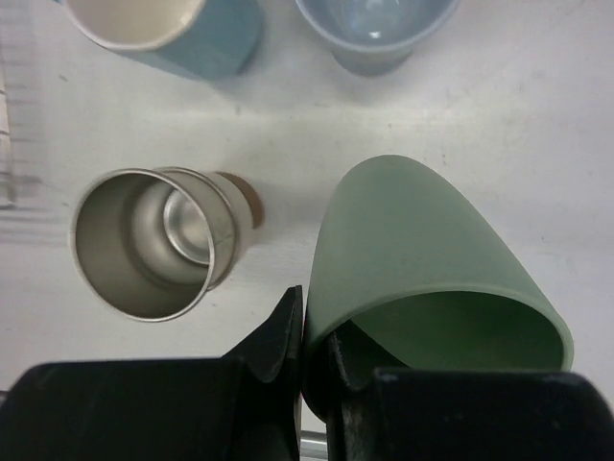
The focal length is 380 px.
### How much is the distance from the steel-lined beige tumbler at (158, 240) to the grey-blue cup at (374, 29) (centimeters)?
20.7 cm

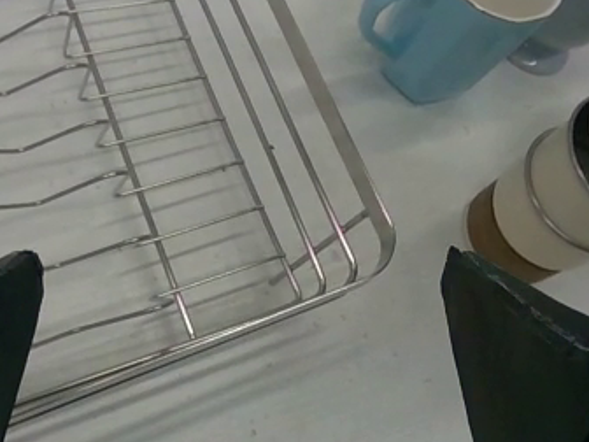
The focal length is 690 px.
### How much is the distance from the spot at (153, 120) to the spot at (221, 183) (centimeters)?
5.8 cm

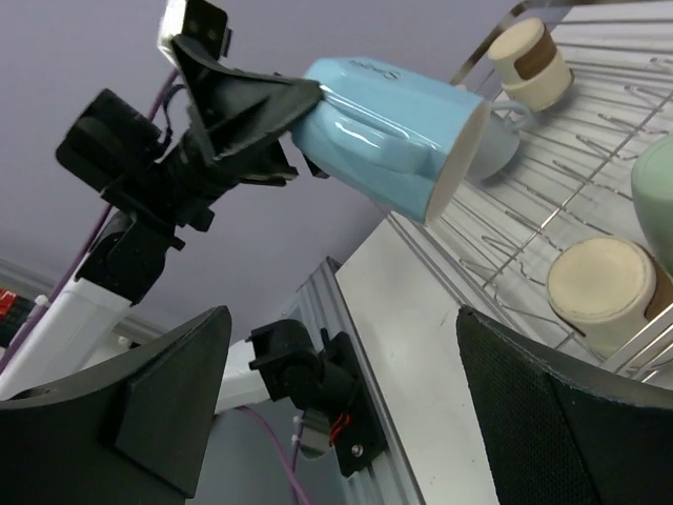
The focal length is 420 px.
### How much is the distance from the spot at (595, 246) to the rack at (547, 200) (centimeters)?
20.3 cm

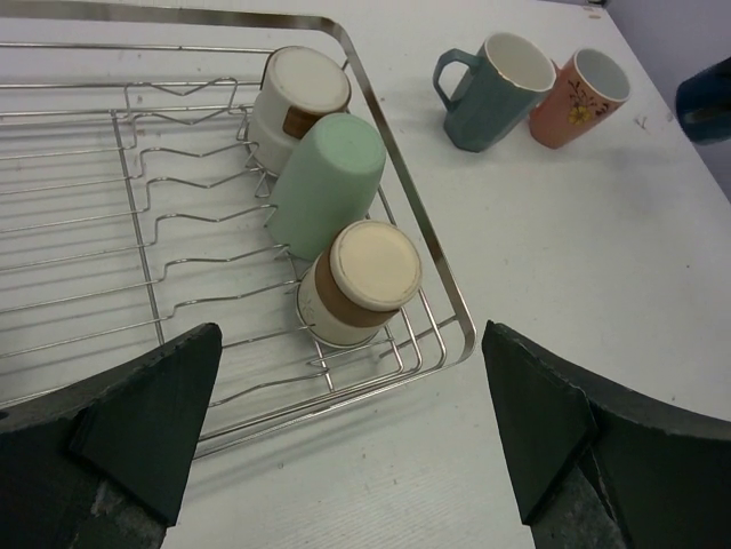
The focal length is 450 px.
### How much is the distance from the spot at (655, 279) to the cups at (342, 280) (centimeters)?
45.3 cm

